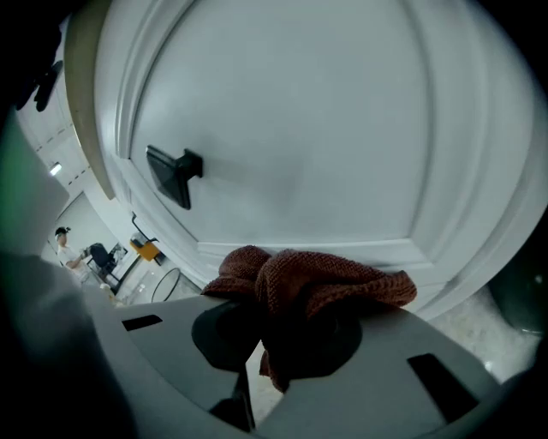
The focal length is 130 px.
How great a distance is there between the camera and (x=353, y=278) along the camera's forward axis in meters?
0.071

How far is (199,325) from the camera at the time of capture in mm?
42

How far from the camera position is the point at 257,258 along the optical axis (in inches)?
3.97

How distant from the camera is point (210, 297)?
0.074 meters

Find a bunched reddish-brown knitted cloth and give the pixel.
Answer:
[317, 288]

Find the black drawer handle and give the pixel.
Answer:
(170, 176)
